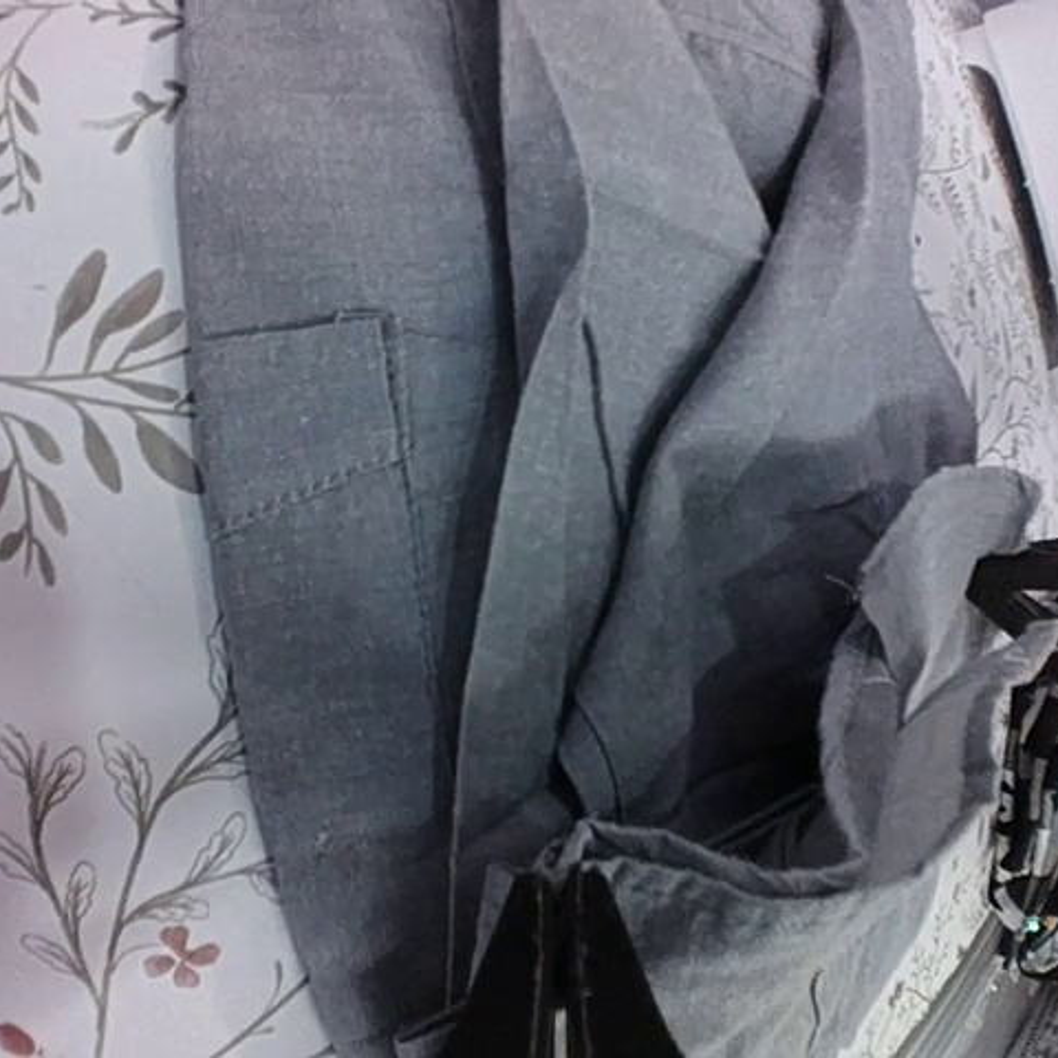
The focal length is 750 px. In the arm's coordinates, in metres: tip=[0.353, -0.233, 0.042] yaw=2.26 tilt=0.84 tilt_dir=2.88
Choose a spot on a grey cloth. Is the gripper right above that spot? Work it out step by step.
Grey cloth: pixel (574, 380)
Spot straight below the gripper: (429, 831)
Error right in the picture ≈ 0.027 m
Error up in the picture ≈ 0.076 m
Picture right, in the arm's axes = (cos(yaw), sin(yaw)) = (cos(2.26), sin(2.26)) = (-0.636, 0.772)
Picture up, in the arm's axes = (-sin(yaw), cos(yaw)) = (-0.772, -0.636)
Move = error right * picture right + error up * picture up = 0.027 * (-0.636, 0.772) + 0.076 * (-0.772, -0.636) = (-0.076, -0.027) m
New position = tip + move = (0.353, -0.233) + (-0.076, -0.027) = (0.277, -0.260) m
Distance to move = sqrt((-0.076)^2 + (-0.027)^2) = 0.081 m
Lined up (within 0.02 m)? 0.081 >= 0.02, so no
